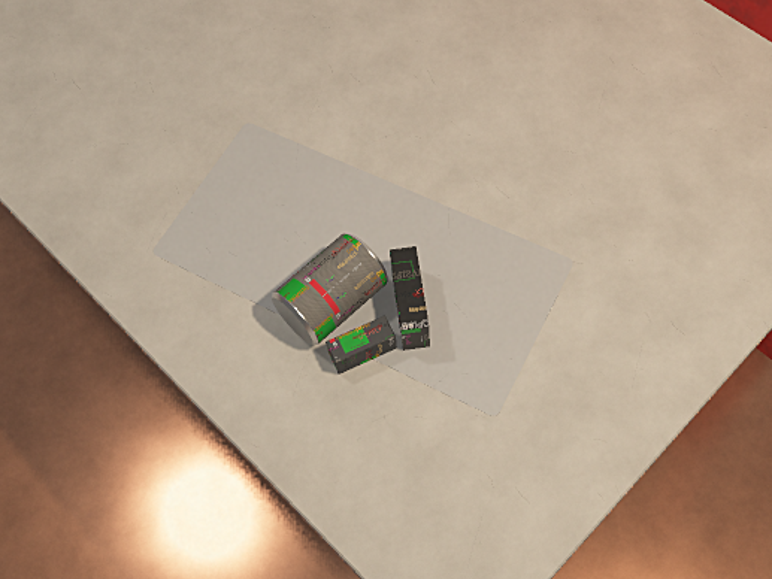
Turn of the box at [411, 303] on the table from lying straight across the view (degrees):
83
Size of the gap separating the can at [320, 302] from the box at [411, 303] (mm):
6
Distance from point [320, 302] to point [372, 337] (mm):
69
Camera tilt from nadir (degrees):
27
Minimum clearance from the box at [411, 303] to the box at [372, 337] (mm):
6
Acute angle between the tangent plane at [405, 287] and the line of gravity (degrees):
90
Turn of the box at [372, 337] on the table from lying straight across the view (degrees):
25
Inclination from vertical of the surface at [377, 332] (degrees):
90
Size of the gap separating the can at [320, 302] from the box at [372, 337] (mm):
5
